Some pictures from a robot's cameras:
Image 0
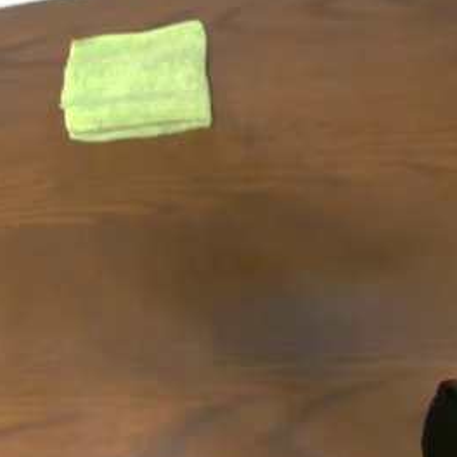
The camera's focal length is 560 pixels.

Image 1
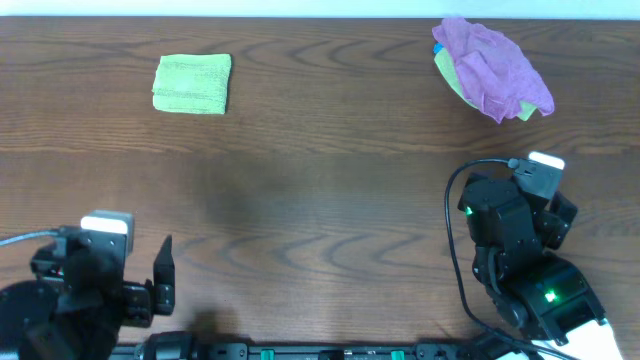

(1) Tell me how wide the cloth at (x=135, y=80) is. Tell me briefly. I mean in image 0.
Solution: The cloth at (x=135, y=80): about 158 mm.
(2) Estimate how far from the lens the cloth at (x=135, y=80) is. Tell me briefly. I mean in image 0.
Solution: Roughly 605 mm.
